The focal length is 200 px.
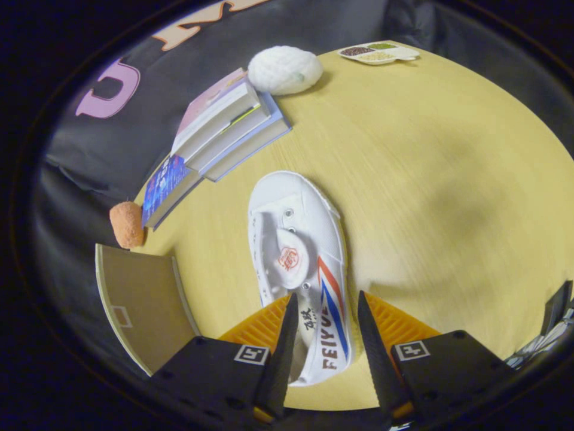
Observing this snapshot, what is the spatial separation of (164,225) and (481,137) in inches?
24.54

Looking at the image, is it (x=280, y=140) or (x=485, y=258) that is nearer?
(x=485, y=258)

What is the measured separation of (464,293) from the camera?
0.382ft

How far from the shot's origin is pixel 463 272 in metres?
0.123

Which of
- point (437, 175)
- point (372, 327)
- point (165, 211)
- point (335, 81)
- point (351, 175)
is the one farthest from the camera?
point (165, 211)

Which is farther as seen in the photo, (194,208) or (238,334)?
(194,208)

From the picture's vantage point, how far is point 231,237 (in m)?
0.279

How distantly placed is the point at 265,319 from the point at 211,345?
0.045 meters

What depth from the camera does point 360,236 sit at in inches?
7.34

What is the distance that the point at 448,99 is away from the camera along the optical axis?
165 mm

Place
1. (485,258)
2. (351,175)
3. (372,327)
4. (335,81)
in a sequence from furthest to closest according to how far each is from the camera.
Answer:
(335,81), (351,175), (485,258), (372,327)

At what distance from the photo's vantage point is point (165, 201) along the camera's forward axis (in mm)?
382

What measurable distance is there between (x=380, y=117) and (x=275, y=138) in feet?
0.531

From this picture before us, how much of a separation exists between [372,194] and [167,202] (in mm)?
417

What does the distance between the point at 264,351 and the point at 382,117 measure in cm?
29.7

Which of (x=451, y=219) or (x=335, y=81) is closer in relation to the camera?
(x=451, y=219)

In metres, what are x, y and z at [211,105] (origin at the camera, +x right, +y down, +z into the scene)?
(-0.145, -0.217, 0.275)

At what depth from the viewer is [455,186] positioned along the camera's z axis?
14.4cm

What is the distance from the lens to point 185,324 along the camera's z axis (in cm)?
26.7

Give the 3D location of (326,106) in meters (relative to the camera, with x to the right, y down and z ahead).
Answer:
(0.052, -0.202, 0.265)

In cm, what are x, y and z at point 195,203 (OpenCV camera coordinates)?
(-17.9, -2.8, 35.4)

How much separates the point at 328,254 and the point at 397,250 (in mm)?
71

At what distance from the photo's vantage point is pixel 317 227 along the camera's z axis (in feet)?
0.566
